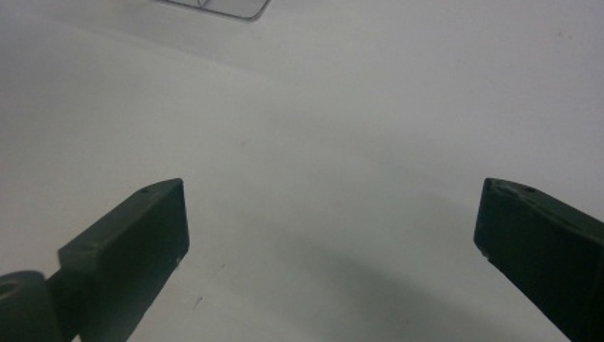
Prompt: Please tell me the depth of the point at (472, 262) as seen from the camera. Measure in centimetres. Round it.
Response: 13 centimetres

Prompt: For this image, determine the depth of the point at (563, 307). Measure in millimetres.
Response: 66 millimetres

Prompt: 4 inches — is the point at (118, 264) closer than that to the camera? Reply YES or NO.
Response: YES

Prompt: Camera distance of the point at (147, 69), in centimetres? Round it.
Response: 20 centimetres

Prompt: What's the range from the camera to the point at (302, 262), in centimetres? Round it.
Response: 14 centimetres

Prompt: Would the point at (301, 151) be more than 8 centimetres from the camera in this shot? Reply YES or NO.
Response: YES

